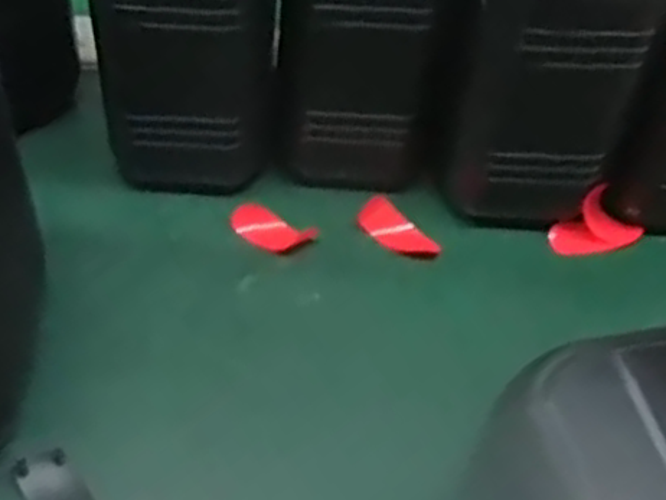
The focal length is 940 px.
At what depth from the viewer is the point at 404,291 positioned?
0.431 metres

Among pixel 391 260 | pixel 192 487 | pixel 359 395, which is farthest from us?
pixel 391 260

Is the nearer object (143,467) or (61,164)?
(143,467)

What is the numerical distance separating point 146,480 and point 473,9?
8.77 inches

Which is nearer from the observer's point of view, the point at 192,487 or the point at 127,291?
the point at 192,487

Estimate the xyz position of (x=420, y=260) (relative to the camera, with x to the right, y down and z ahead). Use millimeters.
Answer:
(41, 5, 440)

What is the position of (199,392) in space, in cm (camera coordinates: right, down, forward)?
(-5.5, 5.8, 38.3)

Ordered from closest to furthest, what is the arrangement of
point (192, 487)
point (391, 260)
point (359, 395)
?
1. point (192, 487)
2. point (359, 395)
3. point (391, 260)

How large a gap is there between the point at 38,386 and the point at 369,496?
0.137 meters

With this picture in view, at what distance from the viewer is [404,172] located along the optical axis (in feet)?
1.490

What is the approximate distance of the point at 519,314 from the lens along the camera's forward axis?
0.431m

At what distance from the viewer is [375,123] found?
433 mm

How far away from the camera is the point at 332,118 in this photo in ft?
1.417

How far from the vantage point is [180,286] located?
1.362 feet

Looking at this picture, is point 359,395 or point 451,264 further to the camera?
point 451,264

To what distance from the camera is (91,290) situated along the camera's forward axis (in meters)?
0.404

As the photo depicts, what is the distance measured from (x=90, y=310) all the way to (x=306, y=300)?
0.309ft

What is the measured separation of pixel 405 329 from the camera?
16.54 inches

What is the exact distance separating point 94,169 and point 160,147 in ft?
0.154

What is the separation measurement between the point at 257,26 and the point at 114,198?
0.120m

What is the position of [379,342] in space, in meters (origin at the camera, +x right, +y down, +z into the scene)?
(0.020, 0.040, 0.413)

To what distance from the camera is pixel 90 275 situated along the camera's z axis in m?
0.409

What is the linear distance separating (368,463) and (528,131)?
154 millimetres
